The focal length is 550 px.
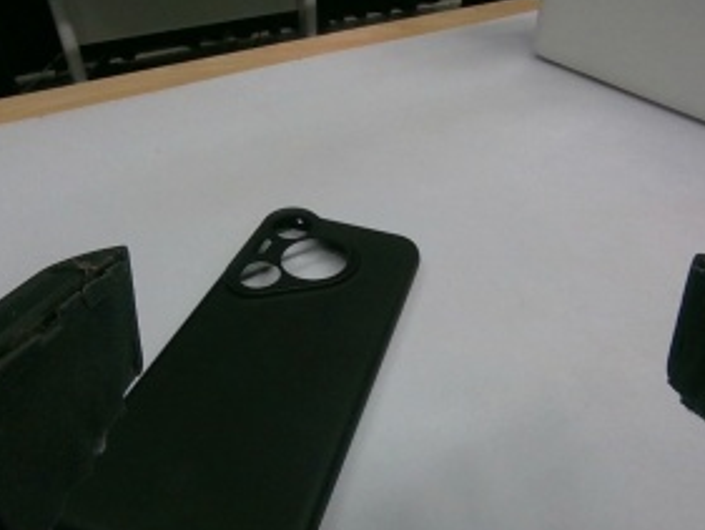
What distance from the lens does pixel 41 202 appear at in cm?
28.9

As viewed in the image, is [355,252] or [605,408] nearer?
[605,408]

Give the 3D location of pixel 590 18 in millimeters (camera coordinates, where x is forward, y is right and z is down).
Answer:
(402, 179, -185)

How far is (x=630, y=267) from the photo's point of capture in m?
0.256

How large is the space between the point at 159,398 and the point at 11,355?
0.430 feet

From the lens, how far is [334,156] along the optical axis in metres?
0.329

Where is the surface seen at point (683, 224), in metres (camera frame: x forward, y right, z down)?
(0.283, 0.174, -0.021)

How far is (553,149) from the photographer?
1.119 feet

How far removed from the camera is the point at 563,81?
1.394ft

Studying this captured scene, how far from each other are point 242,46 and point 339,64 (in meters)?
1.911

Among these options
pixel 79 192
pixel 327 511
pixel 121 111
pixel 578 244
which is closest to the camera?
pixel 327 511

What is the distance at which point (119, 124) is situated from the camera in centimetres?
35.9

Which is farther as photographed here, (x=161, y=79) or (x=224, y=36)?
(x=224, y=36)

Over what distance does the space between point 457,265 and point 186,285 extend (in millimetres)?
124

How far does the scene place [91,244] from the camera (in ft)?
0.859

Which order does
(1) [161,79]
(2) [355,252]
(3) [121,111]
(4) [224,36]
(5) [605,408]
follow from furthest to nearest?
(4) [224,36] > (1) [161,79] > (3) [121,111] > (2) [355,252] > (5) [605,408]

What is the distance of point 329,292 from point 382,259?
3.1cm

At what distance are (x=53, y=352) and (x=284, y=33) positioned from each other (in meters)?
2.316

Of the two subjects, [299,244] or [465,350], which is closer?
[465,350]

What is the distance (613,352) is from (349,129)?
0.708ft

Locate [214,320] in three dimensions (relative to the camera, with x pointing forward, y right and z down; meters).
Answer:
(0.212, -0.053, 0.021)

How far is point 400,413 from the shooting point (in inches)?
7.62

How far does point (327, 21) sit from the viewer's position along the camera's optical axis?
7.716ft
